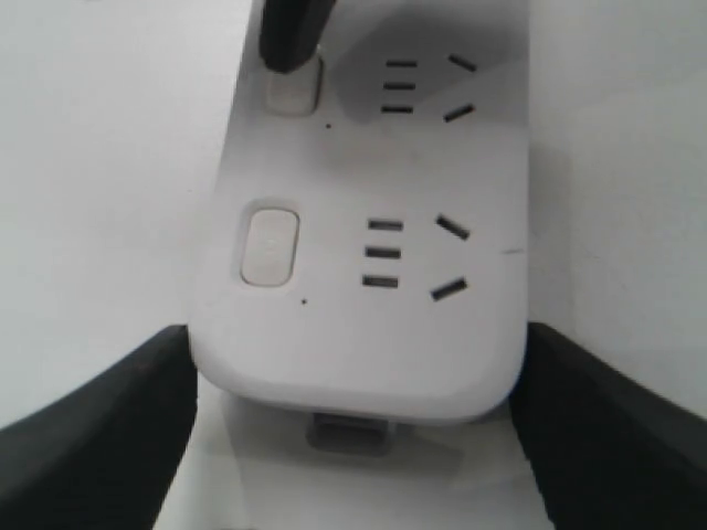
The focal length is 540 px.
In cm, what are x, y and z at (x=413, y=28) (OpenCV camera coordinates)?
(1.5, -5.2, 13.4)

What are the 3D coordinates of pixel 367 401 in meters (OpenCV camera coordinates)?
(0.003, 0.031, 0.106)

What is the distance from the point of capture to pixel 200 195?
158 mm

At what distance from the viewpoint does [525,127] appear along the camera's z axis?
4.85 inches

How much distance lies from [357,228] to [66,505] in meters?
0.070

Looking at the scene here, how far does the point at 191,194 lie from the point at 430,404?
0.306 feet

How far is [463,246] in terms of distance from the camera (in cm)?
11.3

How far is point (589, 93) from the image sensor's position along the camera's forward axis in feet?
0.519

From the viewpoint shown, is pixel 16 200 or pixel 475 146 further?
pixel 16 200

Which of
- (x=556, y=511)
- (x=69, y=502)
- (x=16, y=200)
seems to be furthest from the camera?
(x=16, y=200)

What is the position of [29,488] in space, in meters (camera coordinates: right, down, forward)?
(-0.039, 0.030, 0.067)

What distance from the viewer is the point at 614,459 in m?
0.084

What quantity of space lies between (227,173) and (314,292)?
0.119 feet

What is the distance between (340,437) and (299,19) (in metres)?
0.093

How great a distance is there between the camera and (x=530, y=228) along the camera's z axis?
0.479 ft

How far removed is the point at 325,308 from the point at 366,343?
0.011 m

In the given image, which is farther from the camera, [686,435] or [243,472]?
[243,472]

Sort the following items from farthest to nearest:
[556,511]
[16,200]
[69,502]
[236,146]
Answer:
1. [16,200]
2. [236,146]
3. [556,511]
4. [69,502]

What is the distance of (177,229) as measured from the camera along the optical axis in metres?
0.155

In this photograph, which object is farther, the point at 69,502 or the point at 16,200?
the point at 16,200

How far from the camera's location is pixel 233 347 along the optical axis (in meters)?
0.111

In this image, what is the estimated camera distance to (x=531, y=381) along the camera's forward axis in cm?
11.3

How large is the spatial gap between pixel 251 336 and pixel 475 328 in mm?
45
